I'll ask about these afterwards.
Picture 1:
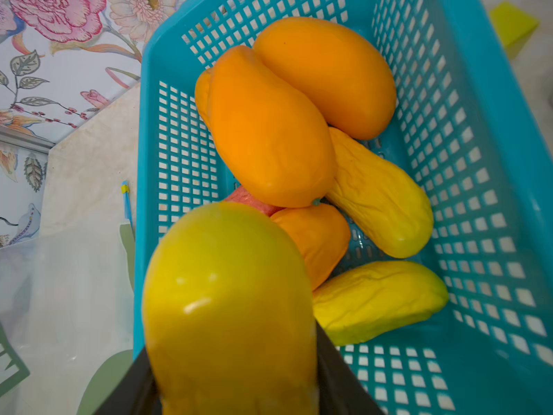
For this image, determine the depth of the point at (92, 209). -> Approximately 43.3 cm.
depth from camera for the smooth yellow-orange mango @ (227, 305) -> Roughly 5.8 cm.
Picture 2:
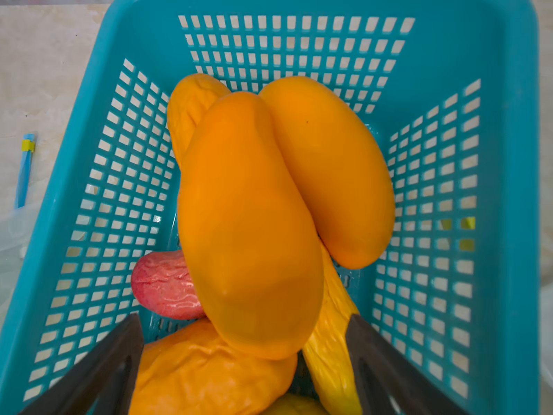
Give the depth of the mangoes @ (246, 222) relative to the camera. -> Looks like 11.4 cm.
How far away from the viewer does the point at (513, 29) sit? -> Somewhere near 12.9 cm.
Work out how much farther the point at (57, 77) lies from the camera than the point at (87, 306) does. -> By about 10.7 cm.
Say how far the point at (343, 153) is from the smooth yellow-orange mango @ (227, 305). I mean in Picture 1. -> Roughly 16.5 cm in a straight line.
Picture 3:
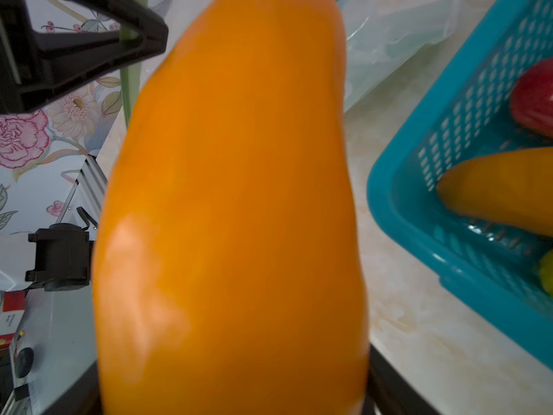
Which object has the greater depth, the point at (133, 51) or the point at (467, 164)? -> The point at (467, 164), it's more distant.
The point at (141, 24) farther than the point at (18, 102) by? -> Something like 2.1 cm.
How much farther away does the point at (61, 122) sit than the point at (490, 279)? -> Looks like 33.1 cm.
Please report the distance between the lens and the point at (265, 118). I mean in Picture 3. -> Approximately 5.3 cm.
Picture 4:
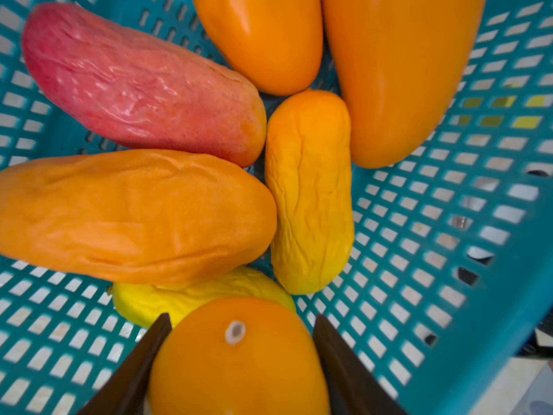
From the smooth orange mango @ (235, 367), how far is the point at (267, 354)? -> approx 0.9 cm
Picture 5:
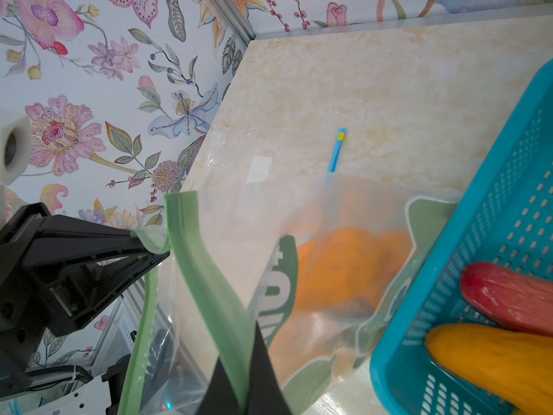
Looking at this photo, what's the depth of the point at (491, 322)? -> I'd say 28.7 cm.
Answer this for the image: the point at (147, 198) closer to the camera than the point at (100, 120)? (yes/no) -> no
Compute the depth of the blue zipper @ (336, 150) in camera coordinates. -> The depth is 42.2 cm.
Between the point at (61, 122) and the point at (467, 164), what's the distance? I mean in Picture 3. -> I'd say 70.7 cm.
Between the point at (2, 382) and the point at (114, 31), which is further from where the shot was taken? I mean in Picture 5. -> Farther: the point at (114, 31)
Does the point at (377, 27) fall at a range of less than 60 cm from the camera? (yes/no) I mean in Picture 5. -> yes
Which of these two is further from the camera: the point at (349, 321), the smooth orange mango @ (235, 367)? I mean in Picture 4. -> The farther one is the point at (349, 321).
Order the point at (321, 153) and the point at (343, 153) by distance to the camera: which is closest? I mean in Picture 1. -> The point at (321, 153) is closer.
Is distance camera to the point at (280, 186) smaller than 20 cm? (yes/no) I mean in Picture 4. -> yes
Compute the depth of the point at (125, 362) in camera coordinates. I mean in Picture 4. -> Approximately 5.9 cm.
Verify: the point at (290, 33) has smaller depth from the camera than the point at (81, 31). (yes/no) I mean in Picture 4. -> no
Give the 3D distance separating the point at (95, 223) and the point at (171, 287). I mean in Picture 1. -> That's roughly 49.2 cm.
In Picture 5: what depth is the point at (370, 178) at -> That's 38.9 cm.
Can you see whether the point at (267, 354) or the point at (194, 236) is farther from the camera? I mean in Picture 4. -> The point at (194, 236) is farther.
